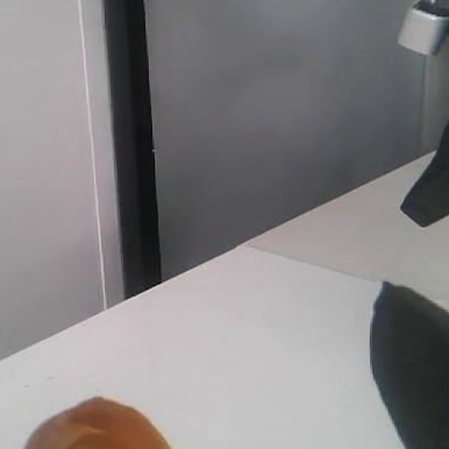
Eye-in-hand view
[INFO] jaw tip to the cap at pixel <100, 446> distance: 2.7cm
